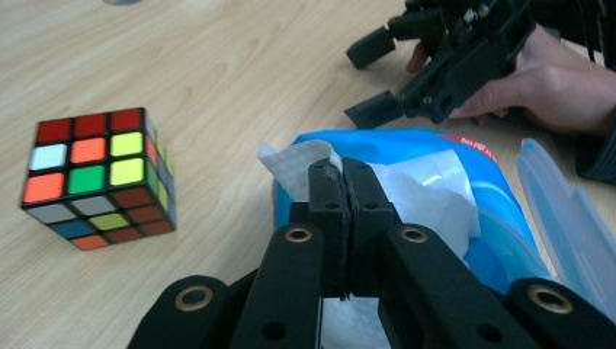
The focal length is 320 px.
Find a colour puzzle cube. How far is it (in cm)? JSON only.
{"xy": [99, 192], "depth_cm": 15.2}
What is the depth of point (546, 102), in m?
0.215
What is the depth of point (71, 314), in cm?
17.2
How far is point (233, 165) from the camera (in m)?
0.233
